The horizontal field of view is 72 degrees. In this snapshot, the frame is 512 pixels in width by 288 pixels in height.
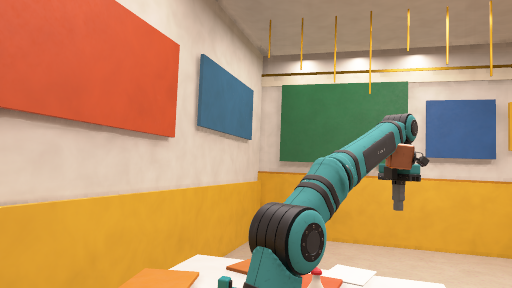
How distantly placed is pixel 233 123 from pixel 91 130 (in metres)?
2.875

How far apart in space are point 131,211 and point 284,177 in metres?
4.129

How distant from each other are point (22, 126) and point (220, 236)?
3.308 m

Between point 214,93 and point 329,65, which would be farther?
point 329,65

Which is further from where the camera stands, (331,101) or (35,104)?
(331,101)

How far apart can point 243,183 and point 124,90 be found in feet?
10.872

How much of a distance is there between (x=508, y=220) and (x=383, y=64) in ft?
10.937

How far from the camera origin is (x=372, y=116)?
6372mm

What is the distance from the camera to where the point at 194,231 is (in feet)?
13.724

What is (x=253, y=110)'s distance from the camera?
21.767ft

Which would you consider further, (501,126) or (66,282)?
(501,126)

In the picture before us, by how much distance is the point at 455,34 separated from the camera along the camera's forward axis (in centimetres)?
570.3

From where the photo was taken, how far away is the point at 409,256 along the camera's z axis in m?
5.553

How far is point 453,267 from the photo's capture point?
196.84 inches

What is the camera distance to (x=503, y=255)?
18.665 feet

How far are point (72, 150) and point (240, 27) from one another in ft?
12.972

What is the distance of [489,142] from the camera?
19.062 ft

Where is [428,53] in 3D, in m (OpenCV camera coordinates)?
(3.104, -1.629, 6.299)

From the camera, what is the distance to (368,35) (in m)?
5.888

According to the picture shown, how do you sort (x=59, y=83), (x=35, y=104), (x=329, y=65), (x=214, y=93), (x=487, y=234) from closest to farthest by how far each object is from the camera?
(x=35, y=104) < (x=59, y=83) < (x=214, y=93) < (x=487, y=234) < (x=329, y=65)

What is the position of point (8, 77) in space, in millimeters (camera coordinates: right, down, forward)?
(-1379, -371, 1951)

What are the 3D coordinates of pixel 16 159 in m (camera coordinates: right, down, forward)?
(-1.430, 0.093, 2.090)

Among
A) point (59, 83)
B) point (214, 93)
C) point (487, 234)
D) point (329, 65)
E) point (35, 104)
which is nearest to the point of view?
point (35, 104)
